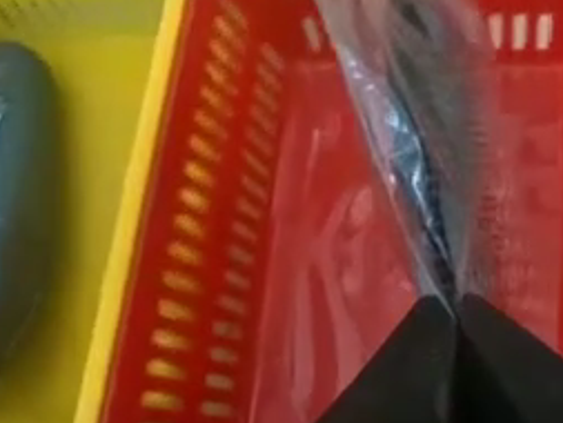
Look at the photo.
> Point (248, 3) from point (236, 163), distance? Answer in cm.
Somewhere around 4.6cm.
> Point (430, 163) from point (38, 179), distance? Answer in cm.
Somewhere around 14.6cm.
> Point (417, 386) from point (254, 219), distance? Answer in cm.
Somewhere around 14.3cm.
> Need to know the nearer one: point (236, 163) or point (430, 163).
I'd say point (430, 163).
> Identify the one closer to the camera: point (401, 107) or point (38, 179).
Point (401, 107).
